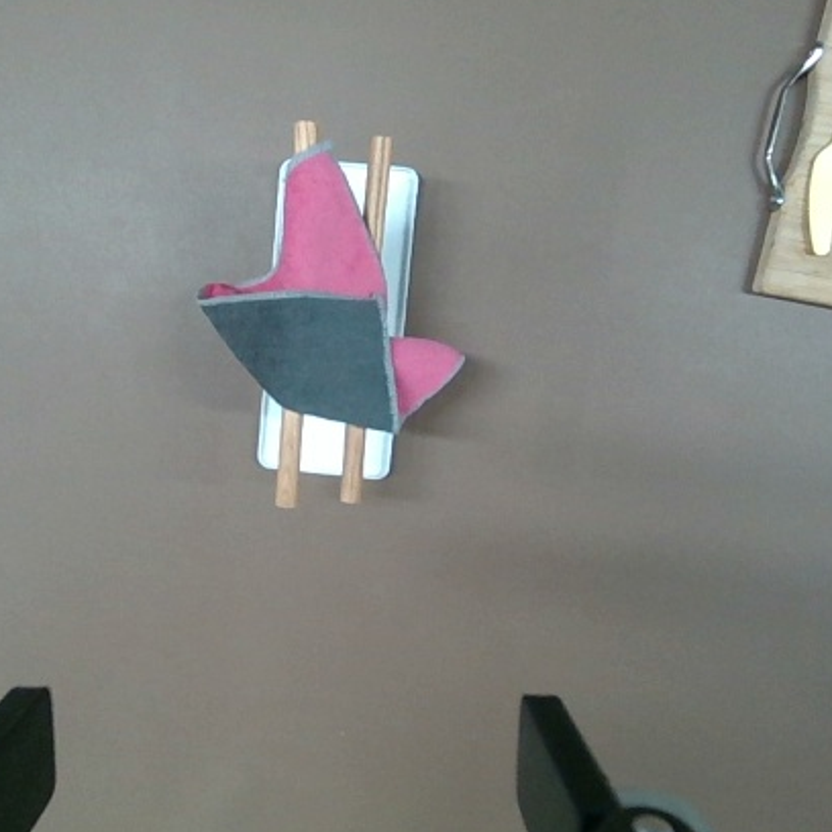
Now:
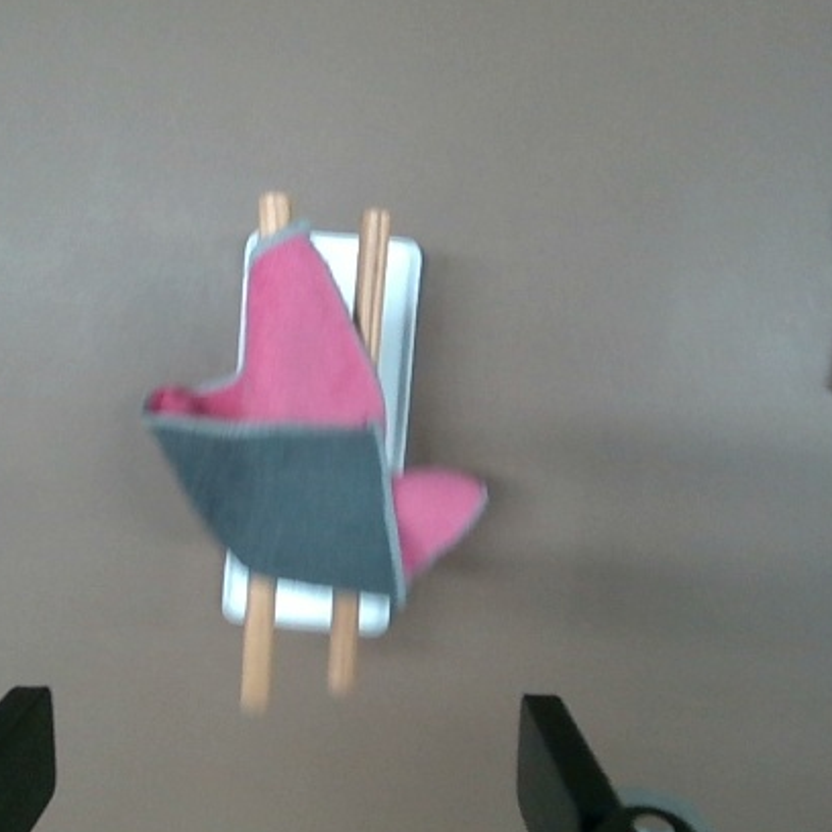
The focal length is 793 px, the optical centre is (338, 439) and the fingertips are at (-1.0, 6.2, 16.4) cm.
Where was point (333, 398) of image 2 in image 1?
[347, 276]
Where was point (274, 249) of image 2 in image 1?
[305, 162]
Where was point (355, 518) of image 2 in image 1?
[363, 365]
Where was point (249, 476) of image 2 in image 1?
[284, 329]
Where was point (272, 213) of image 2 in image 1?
[303, 134]
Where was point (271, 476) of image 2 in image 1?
[300, 330]
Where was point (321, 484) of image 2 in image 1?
[337, 337]
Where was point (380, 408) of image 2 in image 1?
[382, 286]
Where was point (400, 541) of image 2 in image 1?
[396, 384]
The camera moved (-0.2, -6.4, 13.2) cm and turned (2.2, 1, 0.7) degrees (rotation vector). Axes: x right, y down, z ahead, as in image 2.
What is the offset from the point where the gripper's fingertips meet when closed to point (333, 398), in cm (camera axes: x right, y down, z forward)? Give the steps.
In image 1: (347, 276)
Lens distortion: small
Without the rotation = (347, 276) rotated by (-2.2, -1, -0.7) degrees = (331, 307)
Parallax in y = 307 - 398 = -91 px
Pixels from centre = 307 - 439 = -132 px
Depth = (focal length * move down - pixels from centre * move ahead) / parallax = (793 * (-6.4) - (-132) * 13.2) / (-91) = (-5075.2 - (-1742.4)) / (-91) = -3332.8 / (-91) = 36.6 cm
Right of the camera = (x - centre x) * depth / focal length = (333 - 338) * 36.6 / 793 = -0.2 cm
Down from the camera = (y - centre y) * depth / focal length = (398 - 439) * 36.6 / 793 = -1.9 cm
Offset = (right, down, depth) - fingertips = (-0.2, -1.9, 36.6) - (-1.0, 6.2, 16.4) = (0.8, -8.1, 20.2) cm
Would closing now pinch that exact spot? no
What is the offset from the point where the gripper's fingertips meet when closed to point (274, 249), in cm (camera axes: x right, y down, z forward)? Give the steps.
In image 1: (305, 162)
Lens distortion: small
Without the rotation = (305, 162) rotated by (-2.2, -1, -0.7) degrees = (288, 196)
Parallax in y = 196 - 249 = -53 px
Pixels from centre = 196 - 439 = -243 px
Depth = (focal length * move down - pixels from centre * move ahead) / parallax = (793 * (-6.4) - (-243) * 13.2) / (-53) = (-5075.2 - (-3207.6)) / (-53) = -1867.6 / (-53) = 35.2 cm
Right of the camera = (x - centre x) * depth / focal length = (274 - 338) * 35.2 / 793 = -2.8 cm
Down from the camera = (y - centre y) * depth / focal length = (249 - 439) * 35.2 / 793 = -8.4 cm
Offset = (right, down, depth) - fingertips = (-2.8, -8.4, 35.2) - (-1.0, 6.2, 16.4) = (-1.8, -14.6, 18.8) cm
Would closing now pinch that exact spot? no
